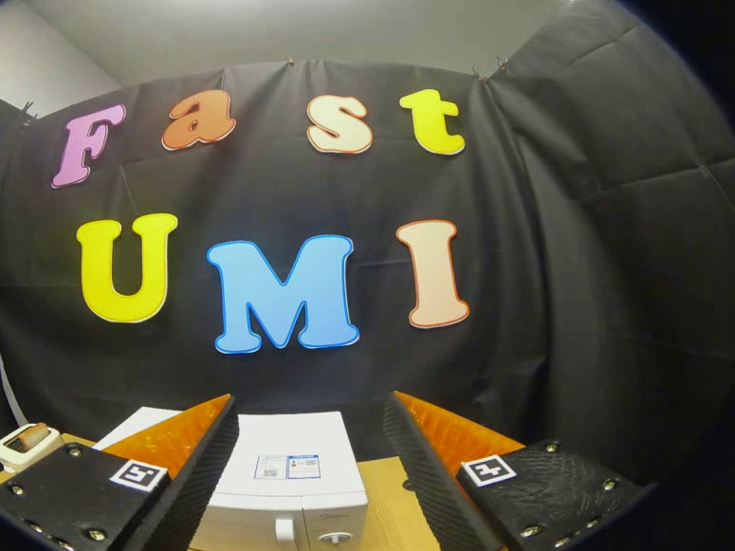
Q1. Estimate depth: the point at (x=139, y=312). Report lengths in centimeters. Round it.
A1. approx. 61 cm

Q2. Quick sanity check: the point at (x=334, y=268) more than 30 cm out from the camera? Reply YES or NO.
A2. YES

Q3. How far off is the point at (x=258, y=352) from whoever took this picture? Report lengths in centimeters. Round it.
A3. approx. 66 cm

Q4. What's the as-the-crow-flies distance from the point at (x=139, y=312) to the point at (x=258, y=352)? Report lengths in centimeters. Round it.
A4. approx. 32 cm

